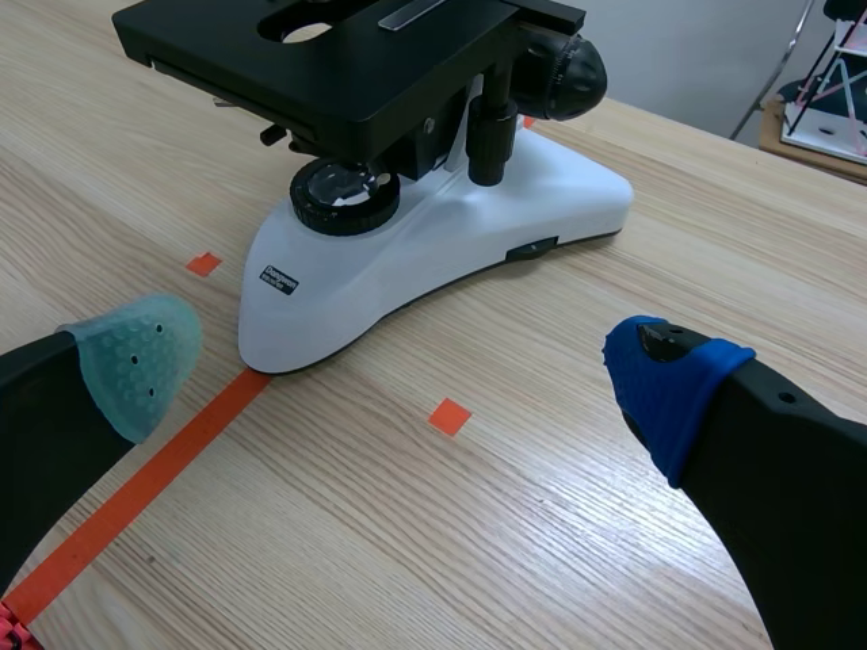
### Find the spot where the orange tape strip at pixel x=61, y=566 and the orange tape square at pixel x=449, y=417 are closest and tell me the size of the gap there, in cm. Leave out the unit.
10.1

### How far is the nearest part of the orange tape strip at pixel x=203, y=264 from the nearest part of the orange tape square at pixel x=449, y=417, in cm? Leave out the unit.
19.3

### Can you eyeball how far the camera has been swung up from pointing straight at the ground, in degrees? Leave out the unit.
37

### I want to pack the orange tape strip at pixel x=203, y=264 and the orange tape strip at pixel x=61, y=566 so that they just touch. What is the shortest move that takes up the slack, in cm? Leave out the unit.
9.3

